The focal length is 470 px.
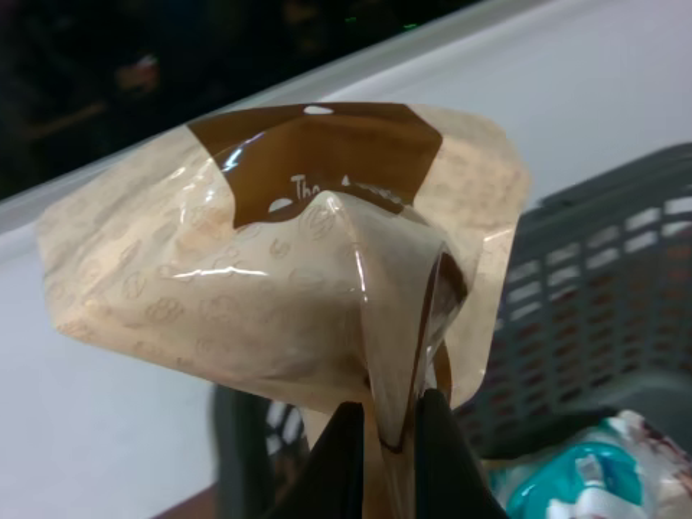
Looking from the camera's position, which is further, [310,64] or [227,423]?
[310,64]

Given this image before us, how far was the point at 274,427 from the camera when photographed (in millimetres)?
314

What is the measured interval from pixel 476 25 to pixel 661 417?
40.1 cm

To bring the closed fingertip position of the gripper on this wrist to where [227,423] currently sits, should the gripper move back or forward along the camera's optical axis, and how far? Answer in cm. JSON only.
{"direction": "forward", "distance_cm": 18.0}

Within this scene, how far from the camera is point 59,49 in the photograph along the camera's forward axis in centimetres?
41.0

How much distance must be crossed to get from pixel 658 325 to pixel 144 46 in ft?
1.734

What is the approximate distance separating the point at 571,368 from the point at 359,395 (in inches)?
15.26

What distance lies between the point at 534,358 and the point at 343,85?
283mm

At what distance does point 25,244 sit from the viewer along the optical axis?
358 millimetres

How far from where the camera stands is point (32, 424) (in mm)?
431

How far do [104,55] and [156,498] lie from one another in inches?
18.42

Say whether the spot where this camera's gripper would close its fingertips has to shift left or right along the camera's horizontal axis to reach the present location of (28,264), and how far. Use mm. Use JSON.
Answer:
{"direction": "left", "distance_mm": 243}

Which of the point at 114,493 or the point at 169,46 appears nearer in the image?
the point at 169,46

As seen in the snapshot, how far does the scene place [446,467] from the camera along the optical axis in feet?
0.213

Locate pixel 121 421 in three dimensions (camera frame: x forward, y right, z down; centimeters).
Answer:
(46.6, -21.8, 15.8)

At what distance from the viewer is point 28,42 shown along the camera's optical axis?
0.404 m

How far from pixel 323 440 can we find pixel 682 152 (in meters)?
0.388

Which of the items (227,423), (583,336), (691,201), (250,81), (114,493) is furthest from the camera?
(114,493)

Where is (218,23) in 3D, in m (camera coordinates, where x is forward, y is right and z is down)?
(0.427, -0.115, -0.213)

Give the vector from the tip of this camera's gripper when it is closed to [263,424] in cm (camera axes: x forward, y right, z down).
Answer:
(20.5, -5.7, 7.1)

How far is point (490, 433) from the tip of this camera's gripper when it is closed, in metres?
0.381

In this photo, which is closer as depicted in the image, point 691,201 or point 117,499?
point 691,201

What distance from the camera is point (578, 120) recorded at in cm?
47.0

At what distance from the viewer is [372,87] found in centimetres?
38.6

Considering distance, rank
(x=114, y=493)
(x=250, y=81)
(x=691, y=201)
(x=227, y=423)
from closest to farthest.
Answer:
(x=227, y=423), (x=691, y=201), (x=250, y=81), (x=114, y=493)

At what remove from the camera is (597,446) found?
34.1 centimetres

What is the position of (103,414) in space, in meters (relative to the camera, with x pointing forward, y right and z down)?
(0.453, -0.229, 0.147)
